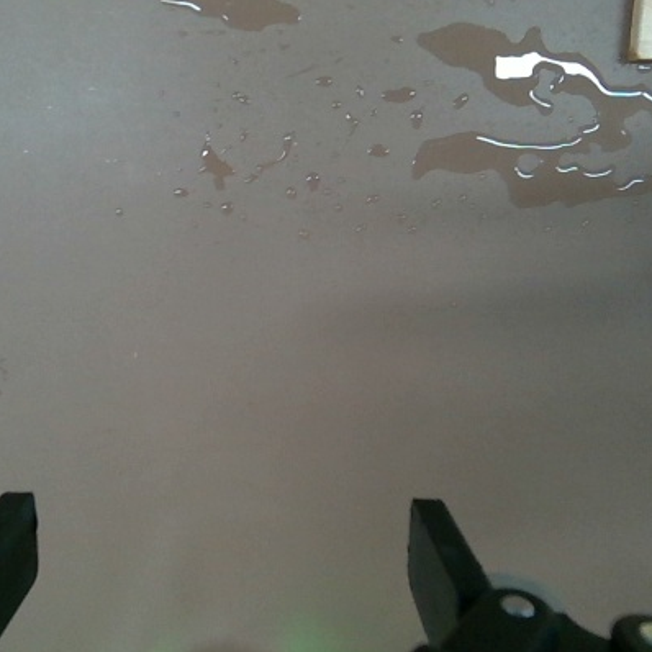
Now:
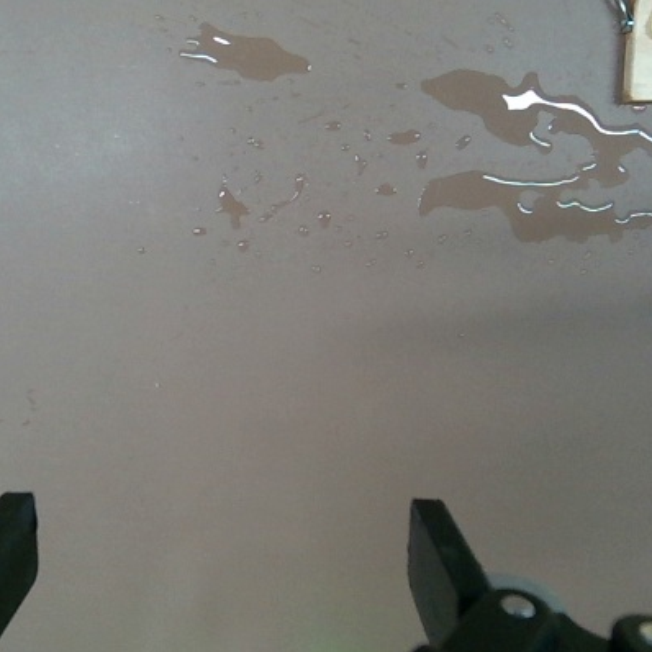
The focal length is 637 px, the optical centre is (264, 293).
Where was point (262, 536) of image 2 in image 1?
[245, 511]
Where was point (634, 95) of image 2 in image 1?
[641, 54]
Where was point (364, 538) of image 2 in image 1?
[349, 512]
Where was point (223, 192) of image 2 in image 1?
[206, 151]
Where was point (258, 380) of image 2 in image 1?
[241, 350]
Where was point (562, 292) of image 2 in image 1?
[559, 261]
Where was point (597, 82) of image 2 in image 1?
[602, 39]
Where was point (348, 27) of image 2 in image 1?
out of view
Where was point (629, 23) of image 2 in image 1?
out of view
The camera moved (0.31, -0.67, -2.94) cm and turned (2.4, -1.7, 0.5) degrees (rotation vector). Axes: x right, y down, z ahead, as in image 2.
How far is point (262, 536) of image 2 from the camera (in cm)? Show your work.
Same point in image 1: (245, 511)
Lens distortion: small
Without the rotation = (245, 511) rotated by (-2.4, 1.7, -0.5) degrees = (266, 541)
Shift in y = 541 - 536 = 5 px, too small to triangulate
Estimated depth ~ 65.1 cm
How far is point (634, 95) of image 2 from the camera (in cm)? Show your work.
Same point in image 1: (641, 54)
Lens distortion: small
Without the rotation = (641, 54) rotated by (-2.4, 1.7, -0.5) degrees = (659, 77)
Shift in x = 659 - 634 = 25 px
Pixels from centre = 659 - 264 = 395 px
Depth = (focal length * move right - pixels from centre * move ahead) / shift = (637 * 0.31 - 395 * (-2.94)) / 25 = (197.47 - (-1161.3)) / 25 = 1358.77 / 25 = 54.4 cm
